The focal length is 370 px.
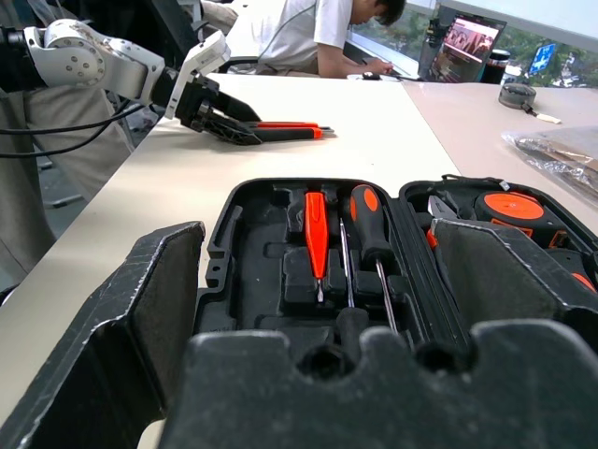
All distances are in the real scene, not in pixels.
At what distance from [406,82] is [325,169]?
0.399m

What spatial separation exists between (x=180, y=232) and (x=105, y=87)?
1.332 feet

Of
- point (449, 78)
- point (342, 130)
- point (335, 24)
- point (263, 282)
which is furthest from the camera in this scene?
point (335, 24)

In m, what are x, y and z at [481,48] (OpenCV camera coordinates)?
(0.465, -0.434, 0.915)

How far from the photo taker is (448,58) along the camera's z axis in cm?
106.7

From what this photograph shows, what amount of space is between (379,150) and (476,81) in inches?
25.20

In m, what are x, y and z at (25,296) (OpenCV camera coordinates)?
(-0.191, 0.053, 0.258)

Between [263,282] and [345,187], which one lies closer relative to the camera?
[263,282]

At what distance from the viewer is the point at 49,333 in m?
0.233

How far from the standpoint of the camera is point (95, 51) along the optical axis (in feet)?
1.235

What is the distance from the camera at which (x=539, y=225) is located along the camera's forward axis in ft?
0.939

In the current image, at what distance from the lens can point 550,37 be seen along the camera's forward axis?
3.138 ft

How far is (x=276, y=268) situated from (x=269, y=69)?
3.958 feet

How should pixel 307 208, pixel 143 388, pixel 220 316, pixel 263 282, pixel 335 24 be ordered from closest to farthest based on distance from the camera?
pixel 143 388
pixel 220 316
pixel 263 282
pixel 307 208
pixel 335 24

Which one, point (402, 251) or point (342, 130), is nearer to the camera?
point (402, 251)

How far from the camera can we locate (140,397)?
0.063 m

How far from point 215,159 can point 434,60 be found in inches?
39.80

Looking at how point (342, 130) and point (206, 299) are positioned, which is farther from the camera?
point (342, 130)

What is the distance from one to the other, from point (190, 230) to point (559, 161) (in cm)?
46.3

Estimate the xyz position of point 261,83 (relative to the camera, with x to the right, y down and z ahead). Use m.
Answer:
(-0.062, -0.250, 0.667)

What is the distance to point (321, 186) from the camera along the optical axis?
0.340 metres

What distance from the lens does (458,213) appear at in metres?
0.312

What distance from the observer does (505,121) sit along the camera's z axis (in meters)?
0.560
